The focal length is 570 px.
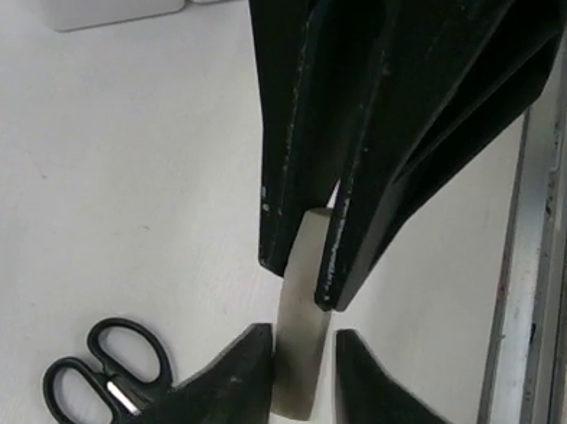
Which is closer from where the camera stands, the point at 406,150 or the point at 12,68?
the point at 406,150

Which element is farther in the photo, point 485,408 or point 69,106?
point 69,106

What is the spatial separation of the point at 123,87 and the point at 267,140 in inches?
11.14

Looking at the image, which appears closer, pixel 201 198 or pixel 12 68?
pixel 201 198

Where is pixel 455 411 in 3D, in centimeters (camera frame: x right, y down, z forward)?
(10.1, 11.7, 31.6)

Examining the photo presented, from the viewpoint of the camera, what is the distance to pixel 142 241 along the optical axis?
33.8 cm

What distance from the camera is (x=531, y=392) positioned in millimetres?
328

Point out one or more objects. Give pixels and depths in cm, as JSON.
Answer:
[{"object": "eraser", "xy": [297, 359], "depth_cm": 13.8}]

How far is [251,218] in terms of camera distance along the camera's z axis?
351 millimetres

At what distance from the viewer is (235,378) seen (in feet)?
0.346

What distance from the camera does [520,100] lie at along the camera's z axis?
13.7 centimetres

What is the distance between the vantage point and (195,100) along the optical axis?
0.380 meters

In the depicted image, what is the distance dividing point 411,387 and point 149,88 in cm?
25.0

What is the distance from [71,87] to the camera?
0.374 m

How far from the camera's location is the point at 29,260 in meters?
0.326

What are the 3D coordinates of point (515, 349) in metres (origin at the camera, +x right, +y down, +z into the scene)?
(0.146, 0.086, 0.338)

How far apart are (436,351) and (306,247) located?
22.6 centimetres
